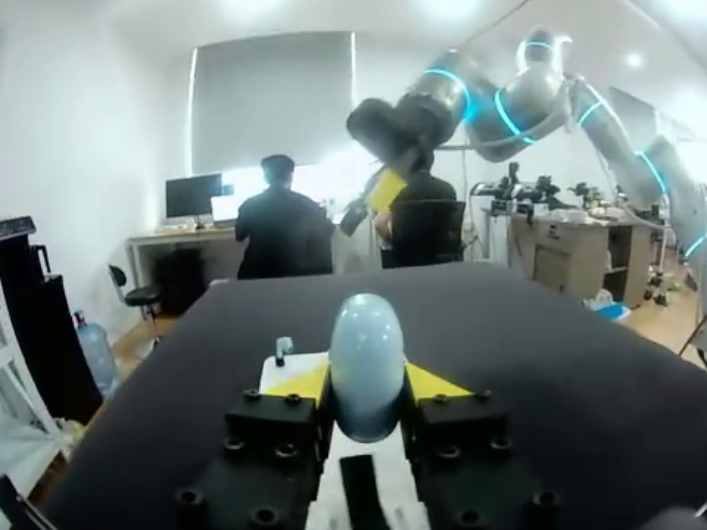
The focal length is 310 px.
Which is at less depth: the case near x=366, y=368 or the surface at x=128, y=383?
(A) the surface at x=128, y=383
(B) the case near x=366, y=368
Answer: B
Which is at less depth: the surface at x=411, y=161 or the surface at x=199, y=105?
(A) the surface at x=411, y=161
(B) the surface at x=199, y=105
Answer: A
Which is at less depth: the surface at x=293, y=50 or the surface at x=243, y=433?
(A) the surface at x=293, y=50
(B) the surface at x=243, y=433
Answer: B
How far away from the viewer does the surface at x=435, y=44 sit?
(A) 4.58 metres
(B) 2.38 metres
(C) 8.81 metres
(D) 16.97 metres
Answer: B
